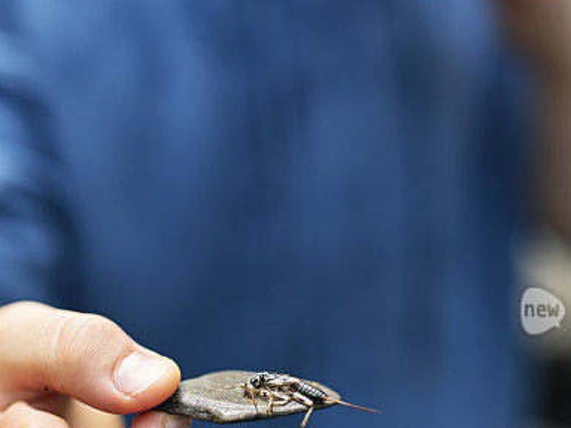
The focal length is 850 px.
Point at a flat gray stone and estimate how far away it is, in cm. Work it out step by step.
Pixel: (225, 400)
Edges: (157, 407), (331, 406)
Size in pixels = √((331 − 157)² + (407 − 406)²) = 174 px
Physical size ≈ 4.1 cm
Distance = focal length × physical size / size in pixels = 850 × 4.1 / 174 = 20.0 cm
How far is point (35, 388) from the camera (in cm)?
20.2
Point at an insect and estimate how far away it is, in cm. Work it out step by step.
Pixel: (289, 394)
Edges: (222, 386), (377, 410)
Size in pixels = √((377 − 222)² + (410 − 386)²) = 157 px
Physical size ≈ 3.8 cm
Distance = focal length × physical size / size in pixels = 850 × 3.8 / 157 = 20.6 cm
